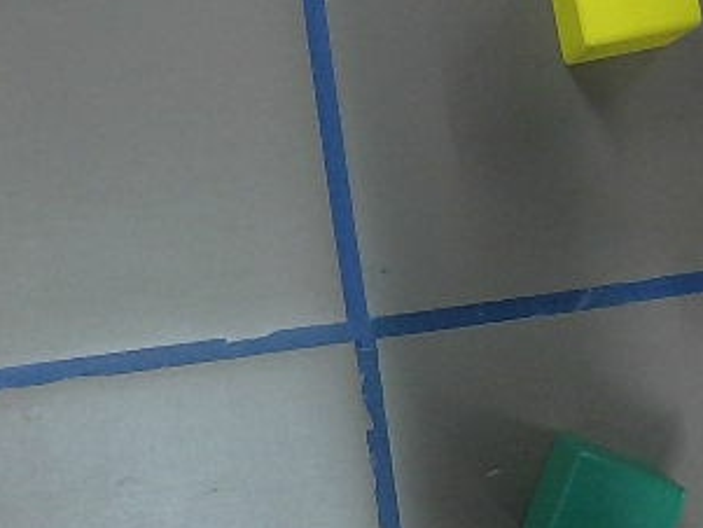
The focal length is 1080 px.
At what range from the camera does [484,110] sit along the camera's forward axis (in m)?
0.495

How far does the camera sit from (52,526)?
500 mm

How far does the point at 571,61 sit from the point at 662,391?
0.510 feet

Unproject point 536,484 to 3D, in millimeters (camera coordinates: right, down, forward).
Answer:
(85, 102, 498)

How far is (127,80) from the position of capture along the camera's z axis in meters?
0.495

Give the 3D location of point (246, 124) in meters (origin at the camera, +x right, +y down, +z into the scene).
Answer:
(-0.048, -0.064, 0.495)

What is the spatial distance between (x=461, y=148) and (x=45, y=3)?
7.91 inches

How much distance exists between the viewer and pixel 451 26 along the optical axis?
1.622ft

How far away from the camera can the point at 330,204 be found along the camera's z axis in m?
0.496

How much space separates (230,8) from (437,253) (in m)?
0.147

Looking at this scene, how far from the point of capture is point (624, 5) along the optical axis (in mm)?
444

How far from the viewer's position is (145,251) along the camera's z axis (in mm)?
497

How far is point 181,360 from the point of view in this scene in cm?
49.8

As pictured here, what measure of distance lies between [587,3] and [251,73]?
0.498 feet

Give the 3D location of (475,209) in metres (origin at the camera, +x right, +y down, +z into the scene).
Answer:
(0.057, -0.025, 0.496)

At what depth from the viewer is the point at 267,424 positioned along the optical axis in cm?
49.9
